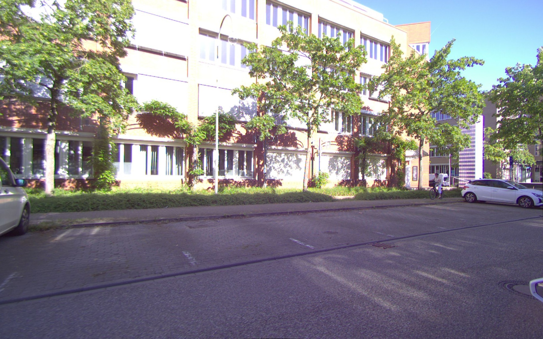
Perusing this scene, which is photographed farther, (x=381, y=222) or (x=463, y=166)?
(x=463, y=166)

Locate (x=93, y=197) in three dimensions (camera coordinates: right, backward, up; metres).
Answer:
(-6.48, -10.01, -0.90)

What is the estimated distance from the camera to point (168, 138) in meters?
16.0

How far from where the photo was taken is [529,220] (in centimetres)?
989

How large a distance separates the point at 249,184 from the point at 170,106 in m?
6.98

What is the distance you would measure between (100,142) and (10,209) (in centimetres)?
869

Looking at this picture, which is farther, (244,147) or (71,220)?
(244,147)

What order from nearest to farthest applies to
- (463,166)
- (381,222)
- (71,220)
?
(71,220)
(381,222)
(463,166)

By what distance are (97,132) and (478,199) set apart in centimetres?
2237

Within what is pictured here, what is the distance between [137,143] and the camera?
15.6m

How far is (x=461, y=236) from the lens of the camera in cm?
706

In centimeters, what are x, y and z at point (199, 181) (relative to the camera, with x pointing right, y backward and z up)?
(-454, -1716, -60)

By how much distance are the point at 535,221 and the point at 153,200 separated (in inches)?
547

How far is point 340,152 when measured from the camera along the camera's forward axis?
2318 cm

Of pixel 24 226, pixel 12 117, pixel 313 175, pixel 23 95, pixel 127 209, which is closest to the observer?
pixel 24 226

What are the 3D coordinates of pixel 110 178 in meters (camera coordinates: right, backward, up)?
(-8.12, -13.87, -0.33)

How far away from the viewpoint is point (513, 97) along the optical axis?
75.1ft

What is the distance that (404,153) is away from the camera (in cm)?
2716

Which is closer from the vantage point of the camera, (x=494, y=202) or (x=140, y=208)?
(x=140, y=208)

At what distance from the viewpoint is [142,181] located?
1554 centimetres

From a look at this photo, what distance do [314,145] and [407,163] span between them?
1484 centimetres

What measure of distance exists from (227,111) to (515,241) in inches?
597

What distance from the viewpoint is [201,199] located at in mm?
11969
